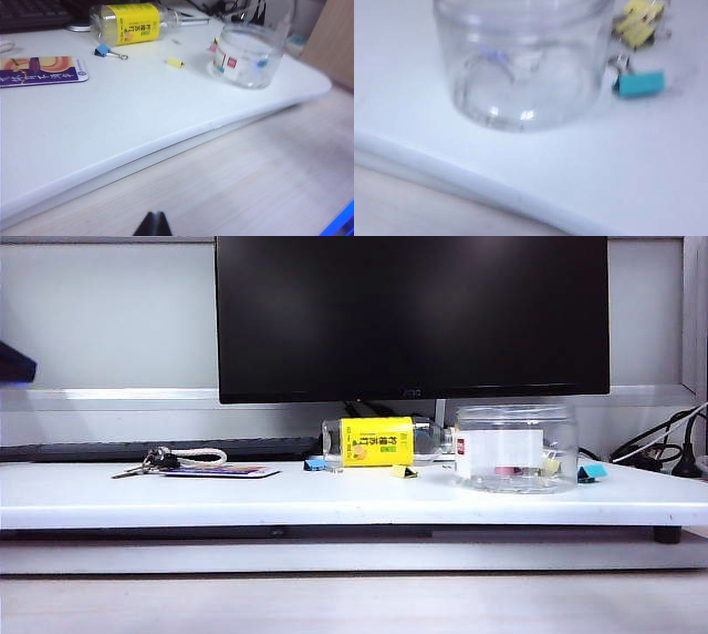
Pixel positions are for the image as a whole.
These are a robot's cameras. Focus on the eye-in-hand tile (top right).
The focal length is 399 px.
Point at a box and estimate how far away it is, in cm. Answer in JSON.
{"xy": [522, 48], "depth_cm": 20.0}
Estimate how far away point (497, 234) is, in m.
0.251
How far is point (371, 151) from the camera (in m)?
0.248
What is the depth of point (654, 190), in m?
0.191
